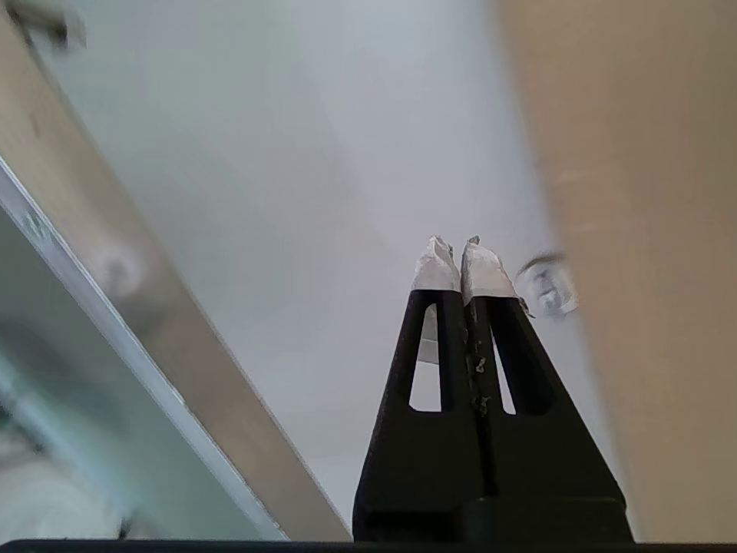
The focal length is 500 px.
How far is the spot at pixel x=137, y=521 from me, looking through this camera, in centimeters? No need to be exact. Depth: 68 cm.
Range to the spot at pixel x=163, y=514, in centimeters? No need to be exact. Around 69 cm.
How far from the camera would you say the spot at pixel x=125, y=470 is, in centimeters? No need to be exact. I'd say 67 cm.
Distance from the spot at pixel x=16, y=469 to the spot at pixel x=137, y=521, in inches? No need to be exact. roughly 6 in
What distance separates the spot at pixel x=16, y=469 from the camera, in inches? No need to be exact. The camera is 25 in from the spot at pixel x=16, y=469.
